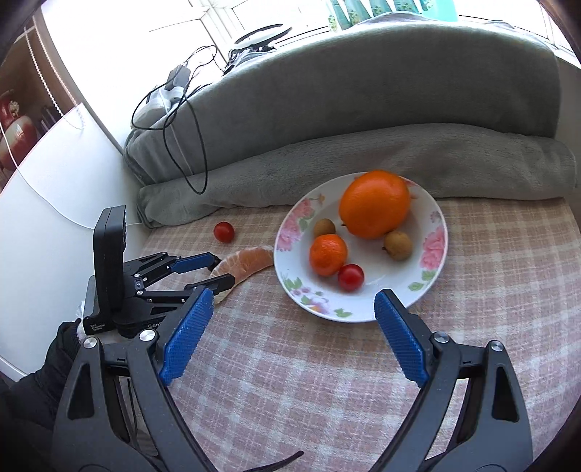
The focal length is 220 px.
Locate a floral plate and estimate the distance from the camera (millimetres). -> (x=434, y=254), 168 millimeters
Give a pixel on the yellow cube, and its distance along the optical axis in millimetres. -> This photo doesn't show any yellow cube.
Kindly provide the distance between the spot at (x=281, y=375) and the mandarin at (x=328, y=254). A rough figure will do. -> Around 126 millimeters.
